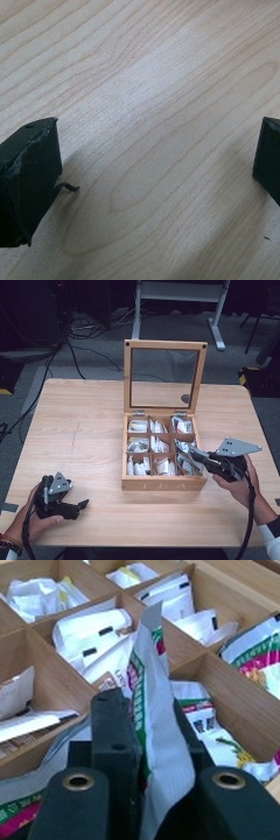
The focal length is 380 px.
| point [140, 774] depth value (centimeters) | 8.0 |
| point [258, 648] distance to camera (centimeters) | 23.0 |
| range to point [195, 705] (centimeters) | 20.1 |
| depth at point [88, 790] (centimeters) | 6.6 |
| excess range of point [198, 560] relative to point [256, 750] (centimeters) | 7.4 |
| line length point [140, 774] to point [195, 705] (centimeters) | 12.5 |
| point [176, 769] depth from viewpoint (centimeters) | 7.5 |
